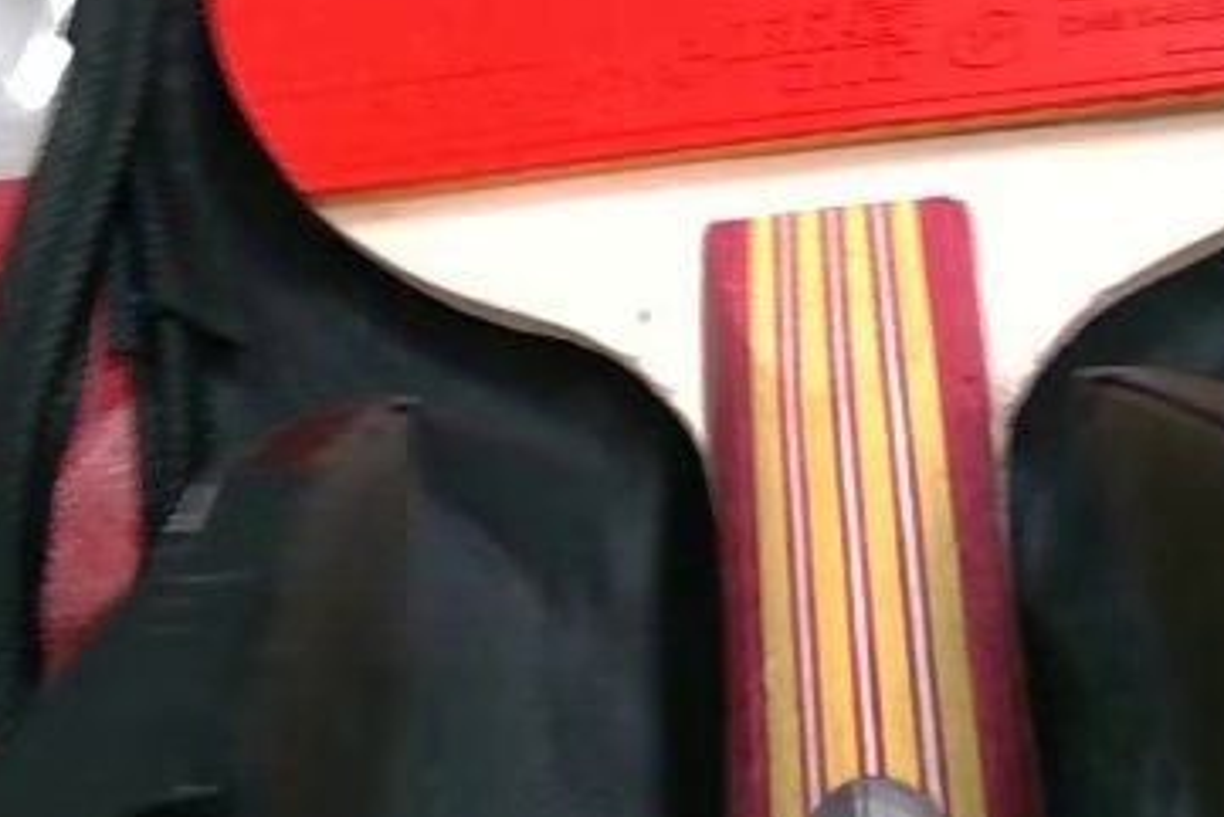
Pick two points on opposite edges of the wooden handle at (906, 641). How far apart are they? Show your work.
True span ≈ 2.2 cm
Edge pixels: (730, 648), (1008, 638)
Span in pixels = √((1008 − 730)² + (648 − 638)²) = 278 px
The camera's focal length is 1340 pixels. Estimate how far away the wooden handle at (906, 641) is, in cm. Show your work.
Distance from the camera = focal length × true span ÷ span in pixels = 1340 × 2.2 ÷ 278 = 10.6 cm
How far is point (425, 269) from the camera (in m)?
0.131
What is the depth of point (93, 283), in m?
0.133
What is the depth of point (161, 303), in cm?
13.2
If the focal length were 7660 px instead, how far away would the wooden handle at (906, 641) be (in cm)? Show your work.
Distance from the camera = focal length × true span ÷ span in pixels = 7660 × 2.2 ÷ 278 = 60.6 cm
